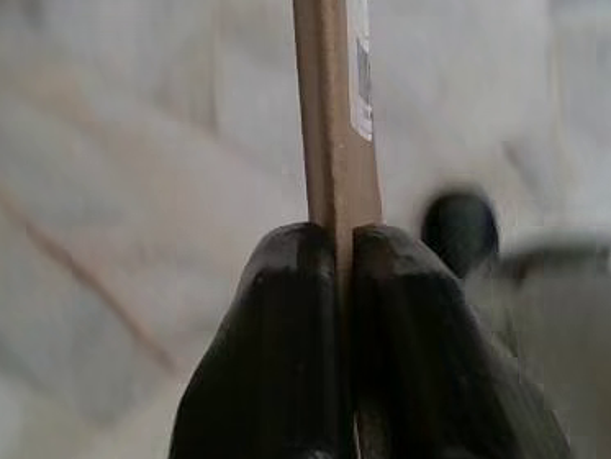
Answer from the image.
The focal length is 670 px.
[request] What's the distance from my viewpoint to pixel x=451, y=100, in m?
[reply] 0.640
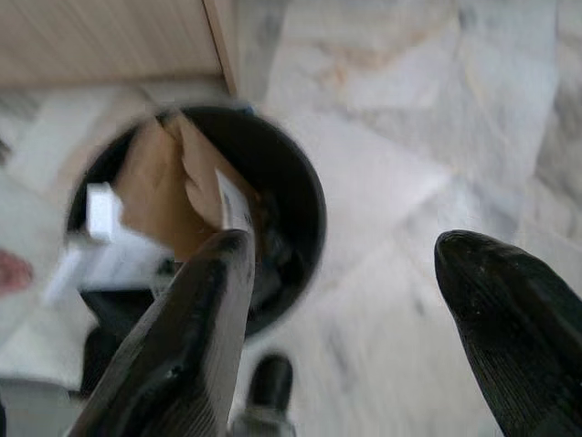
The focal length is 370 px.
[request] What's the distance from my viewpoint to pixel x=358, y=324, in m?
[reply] 0.658
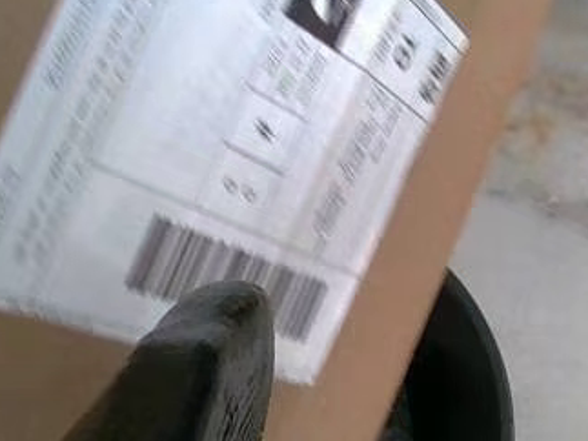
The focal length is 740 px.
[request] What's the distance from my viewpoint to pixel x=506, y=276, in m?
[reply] 0.725
